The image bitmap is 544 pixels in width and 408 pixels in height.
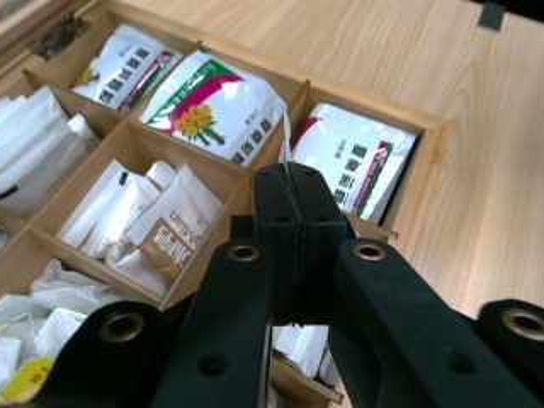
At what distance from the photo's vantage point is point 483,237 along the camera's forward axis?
251mm

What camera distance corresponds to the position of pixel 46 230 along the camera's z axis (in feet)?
0.519

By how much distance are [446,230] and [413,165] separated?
3.62 inches

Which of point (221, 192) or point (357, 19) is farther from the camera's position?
point (357, 19)

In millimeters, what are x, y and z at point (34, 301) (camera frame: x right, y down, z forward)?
(-100, 41, 151)

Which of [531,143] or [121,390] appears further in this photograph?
[531,143]

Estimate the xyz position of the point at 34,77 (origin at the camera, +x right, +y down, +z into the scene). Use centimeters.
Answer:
(-12.8, -6.8, 19.3)

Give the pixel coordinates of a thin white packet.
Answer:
(286, 135)

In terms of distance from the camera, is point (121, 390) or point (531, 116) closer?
point (121, 390)

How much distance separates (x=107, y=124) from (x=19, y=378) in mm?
121

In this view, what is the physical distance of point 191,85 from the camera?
0.198 metres

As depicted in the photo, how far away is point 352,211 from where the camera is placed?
190 mm

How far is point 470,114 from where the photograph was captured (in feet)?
1.015

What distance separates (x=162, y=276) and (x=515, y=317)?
143mm

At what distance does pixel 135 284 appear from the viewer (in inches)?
5.48

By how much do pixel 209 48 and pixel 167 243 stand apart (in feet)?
0.395

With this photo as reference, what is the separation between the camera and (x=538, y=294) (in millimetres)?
233

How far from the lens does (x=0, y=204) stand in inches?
6.09
